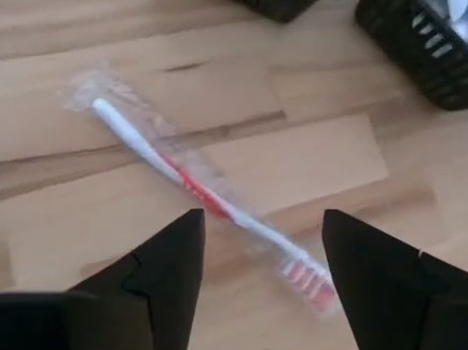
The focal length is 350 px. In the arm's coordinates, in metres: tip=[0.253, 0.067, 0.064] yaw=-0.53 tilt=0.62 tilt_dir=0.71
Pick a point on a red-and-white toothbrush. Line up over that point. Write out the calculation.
Red-and-white toothbrush: at (201, 190)
Where the gripper would land: (221, 236)
Gap right in the image ≈ -0.011 m
Gap up in the image ≈ 0.024 m
Image right, in the arm's axes = (cos(yaw), sin(yaw)) = (cos(-0.53), sin(-0.53)) = (0.863, -0.506)
Image up, in the arm's axes = (-sin(yaw), cos(yaw)) = (0.506, 0.863)
Move = gap right × image right + gap up × image up = -0.011 × (0.863, -0.506) + 0.024 × (0.506, 0.863) = (0.003, 0.026) m
Goal = tip + move = (0.253, 0.067) + (0.003, 0.026) = (0.256, 0.093) m
Distance to move = √(0.003² + 0.026²) = 0.026 m
Lined up before moving (within 0.02 m)? 0.026 ≥ 0.02, so no
